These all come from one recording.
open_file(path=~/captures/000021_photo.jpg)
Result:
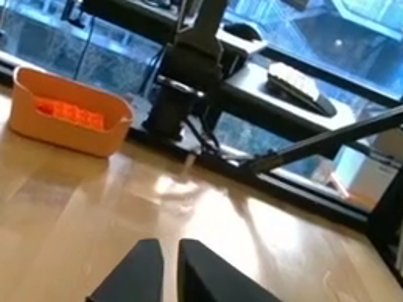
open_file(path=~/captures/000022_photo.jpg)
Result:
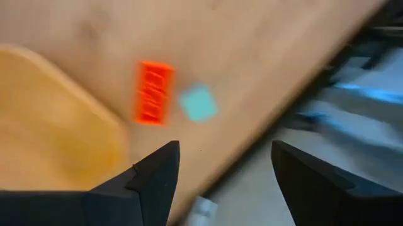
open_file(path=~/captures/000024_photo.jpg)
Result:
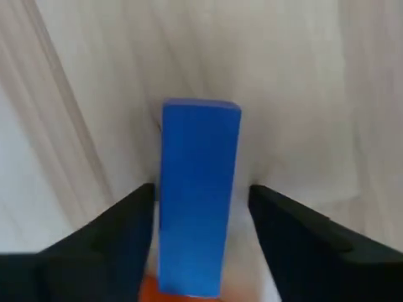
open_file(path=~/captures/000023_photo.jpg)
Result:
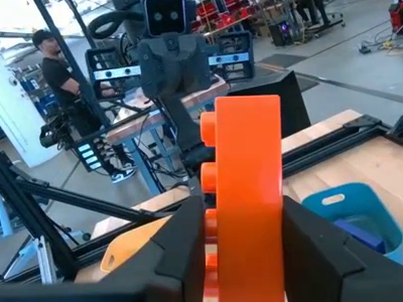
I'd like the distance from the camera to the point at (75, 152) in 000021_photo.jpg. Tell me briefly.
Maybe 0.61m.
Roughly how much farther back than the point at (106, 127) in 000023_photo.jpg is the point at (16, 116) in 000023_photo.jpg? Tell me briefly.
Roughly 2.91m.
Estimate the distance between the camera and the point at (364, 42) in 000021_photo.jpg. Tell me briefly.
Estimated at 3.62m.
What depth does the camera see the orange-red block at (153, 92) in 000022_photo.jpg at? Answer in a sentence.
It's 0.21m away.
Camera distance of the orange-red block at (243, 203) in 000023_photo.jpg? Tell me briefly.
Depth: 0.10m.
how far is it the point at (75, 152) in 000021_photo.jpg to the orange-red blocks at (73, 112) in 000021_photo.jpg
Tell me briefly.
Somewhere around 0.05m.
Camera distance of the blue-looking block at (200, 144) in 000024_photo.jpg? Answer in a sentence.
That's 0.09m.
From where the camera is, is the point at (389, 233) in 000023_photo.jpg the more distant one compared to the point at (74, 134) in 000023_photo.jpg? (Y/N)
N
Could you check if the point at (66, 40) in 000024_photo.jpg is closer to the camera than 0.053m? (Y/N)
N
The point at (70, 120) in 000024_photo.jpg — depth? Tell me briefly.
Depth: 0.09m.
